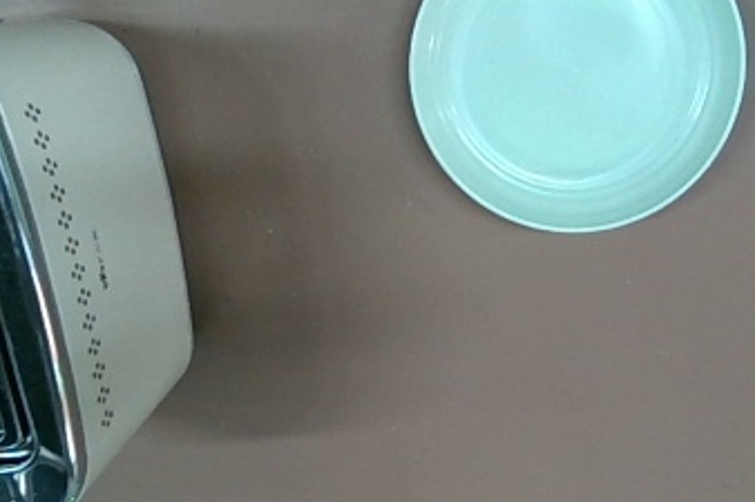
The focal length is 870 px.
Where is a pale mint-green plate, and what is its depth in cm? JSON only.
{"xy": [577, 61], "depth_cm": 53.2}
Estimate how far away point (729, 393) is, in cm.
58.6
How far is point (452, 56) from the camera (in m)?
0.527
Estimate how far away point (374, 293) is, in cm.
57.7
